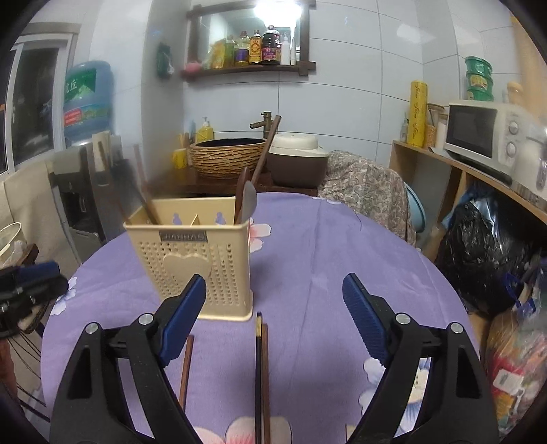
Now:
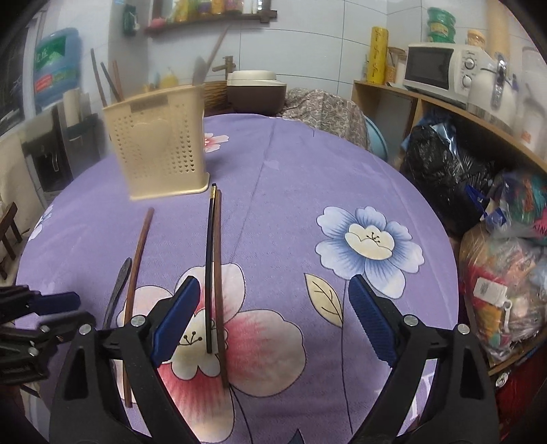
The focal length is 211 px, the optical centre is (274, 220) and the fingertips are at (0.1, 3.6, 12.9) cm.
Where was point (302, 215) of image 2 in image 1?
[349, 360]
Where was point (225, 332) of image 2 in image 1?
out of view
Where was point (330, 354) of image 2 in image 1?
out of view
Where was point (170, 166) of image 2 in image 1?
[211, 296]
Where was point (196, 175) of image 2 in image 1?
[240, 305]
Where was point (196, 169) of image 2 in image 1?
[240, 301]
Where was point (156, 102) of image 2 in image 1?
[192, 236]
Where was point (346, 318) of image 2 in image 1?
out of view
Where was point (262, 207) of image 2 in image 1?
[311, 349]
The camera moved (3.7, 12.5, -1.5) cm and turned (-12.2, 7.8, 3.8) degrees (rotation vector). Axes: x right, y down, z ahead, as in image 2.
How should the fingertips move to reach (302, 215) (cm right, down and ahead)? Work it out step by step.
Same point in image 1: (349, 360)
Lens distortion: too large to triangulate
Depth by eye ≈ 26.5 cm
Right of the camera = (x − centre x) × depth ÷ focal length = (302 − 274) × 26.5 ÷ 211 = 3.5 cm
Down from the camera = (y − centre y) × depth ÷ focal length = (215 − 220) × 26.5 ÷ 211 = -0.6 cm
Offset = (right, down, depth) − fingertips = (3.5, -0.6, 26.5) − (0.1, 3.6, 12.9) = (3.4, -4.2, 13.6) cm
Is that point where the fingertips would close? no
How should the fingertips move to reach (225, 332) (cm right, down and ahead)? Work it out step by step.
Same point in image 1: out of view, so can't triangulate
Depth by eye ≈ 14.8 cm
Right of the camera ≈ -3.9 cm
Down from the camera ≈ 8.9 cm
Offset = (right, down, depth) − fingertips = (-3.9, 8.9, 14.8) − (0.1, 3.6, 12.9) = (-4.0, 5.3, 1.9) cm
Is that point where the fingertips would close? no
